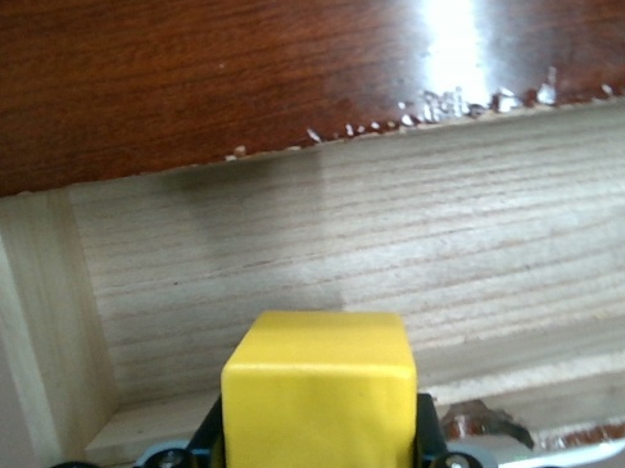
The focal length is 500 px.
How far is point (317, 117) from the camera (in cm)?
14.0
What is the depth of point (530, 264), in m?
0.239
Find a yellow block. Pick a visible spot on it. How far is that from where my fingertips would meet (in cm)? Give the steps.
Where the fingertips would meet: at (329, 419), depth ≈ 16.4 cm
Yellow block: at (317, 384), depth ≈ 12.6 cm
Forward = object depth - fingertip depth = 12.6 - 16.4 = -3.8 cm
Right of the fingertips ≈ -0.1 cm
Down from the fingertips ≈ -2.3 cm
Distance = sqrt(forward^2 + right^2 + down^2) = sqrt((-3.8)^2 + (-0.1)^2 + (-2.3)^2) = 4.4 cm
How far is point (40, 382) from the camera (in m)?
0.182
